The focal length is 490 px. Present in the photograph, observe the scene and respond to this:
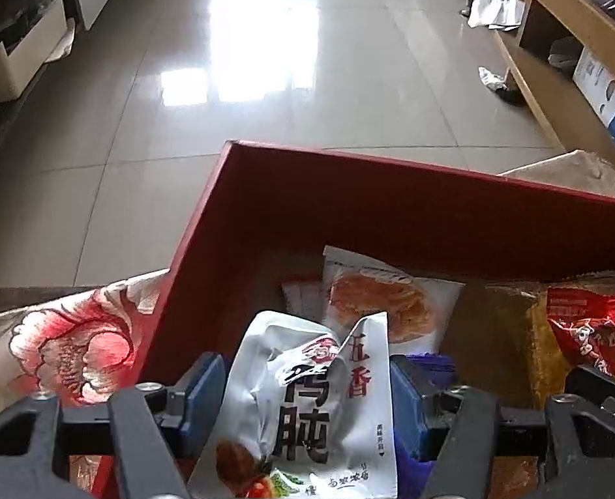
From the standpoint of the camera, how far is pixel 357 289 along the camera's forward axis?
0.708 feet

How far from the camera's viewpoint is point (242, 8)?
110.9 cm

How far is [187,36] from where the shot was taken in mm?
1005

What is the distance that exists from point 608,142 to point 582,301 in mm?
572

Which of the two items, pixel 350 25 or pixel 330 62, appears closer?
pixel 330 62

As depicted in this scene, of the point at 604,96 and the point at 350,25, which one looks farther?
the point at 350,25

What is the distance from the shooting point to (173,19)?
1.07m

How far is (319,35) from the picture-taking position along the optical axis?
3.308 ft

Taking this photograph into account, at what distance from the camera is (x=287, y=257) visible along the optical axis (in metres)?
0.27

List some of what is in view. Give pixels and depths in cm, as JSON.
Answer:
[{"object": "white snack pouch", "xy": [308, 412], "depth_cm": 13.3}, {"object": "orange-printed packet", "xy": [387, 295], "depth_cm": 21.3}]

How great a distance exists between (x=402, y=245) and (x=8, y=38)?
719mm

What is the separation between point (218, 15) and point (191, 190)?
627 millimetres

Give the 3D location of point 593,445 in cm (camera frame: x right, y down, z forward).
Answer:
(5.8, 4.0, 8.0)

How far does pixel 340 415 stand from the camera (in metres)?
0.13

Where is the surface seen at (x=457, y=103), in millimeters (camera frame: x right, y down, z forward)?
(277, -269, 841)

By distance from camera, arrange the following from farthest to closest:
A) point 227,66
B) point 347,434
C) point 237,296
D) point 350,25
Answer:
point 350,25, point 227,66, point 237,296, point 347,434

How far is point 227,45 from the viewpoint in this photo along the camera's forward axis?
0.97m

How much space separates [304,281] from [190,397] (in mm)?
146
